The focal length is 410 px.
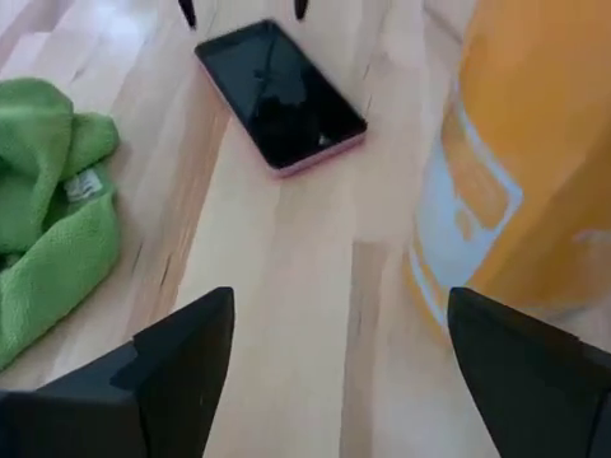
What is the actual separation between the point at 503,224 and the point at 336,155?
0.566 feet

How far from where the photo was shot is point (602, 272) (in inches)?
4.76

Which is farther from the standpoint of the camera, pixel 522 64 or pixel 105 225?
pixel 105 225

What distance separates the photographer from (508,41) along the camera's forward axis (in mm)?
92

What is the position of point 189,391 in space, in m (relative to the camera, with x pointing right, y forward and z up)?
(-0.021, 0.075, -0.030)

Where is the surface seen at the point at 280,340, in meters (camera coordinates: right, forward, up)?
(-0.013, 0.212, -0.057)

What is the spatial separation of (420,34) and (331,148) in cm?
15.4

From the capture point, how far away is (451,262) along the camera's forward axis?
14.8 cm

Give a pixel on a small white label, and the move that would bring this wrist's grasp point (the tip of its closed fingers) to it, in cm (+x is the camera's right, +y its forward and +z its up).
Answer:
(84,187), offset (-15.2, 15.4, 4.7)

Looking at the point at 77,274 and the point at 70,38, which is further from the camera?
the point at 70,38

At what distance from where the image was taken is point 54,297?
0.697ft

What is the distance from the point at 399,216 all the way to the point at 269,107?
0.122 meters

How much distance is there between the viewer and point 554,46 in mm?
82

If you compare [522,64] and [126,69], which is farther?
[126,69]

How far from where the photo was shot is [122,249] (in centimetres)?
24.5

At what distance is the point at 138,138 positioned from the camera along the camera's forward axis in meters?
0.295

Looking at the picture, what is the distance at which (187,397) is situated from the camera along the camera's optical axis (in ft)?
0.245

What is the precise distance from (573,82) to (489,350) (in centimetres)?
5.7
